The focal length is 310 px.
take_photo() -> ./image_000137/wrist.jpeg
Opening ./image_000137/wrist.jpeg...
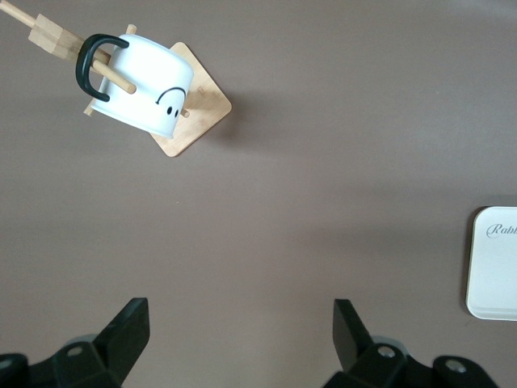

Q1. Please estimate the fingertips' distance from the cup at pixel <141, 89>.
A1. 244 millimeters

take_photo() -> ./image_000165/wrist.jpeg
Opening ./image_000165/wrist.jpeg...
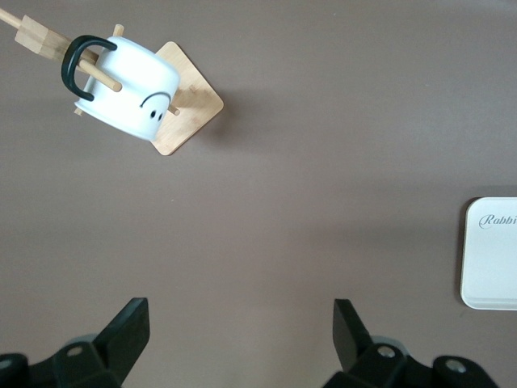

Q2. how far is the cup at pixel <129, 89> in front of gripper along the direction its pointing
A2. 153 millimeters

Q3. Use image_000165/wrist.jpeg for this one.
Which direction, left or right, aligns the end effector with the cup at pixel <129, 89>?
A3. left

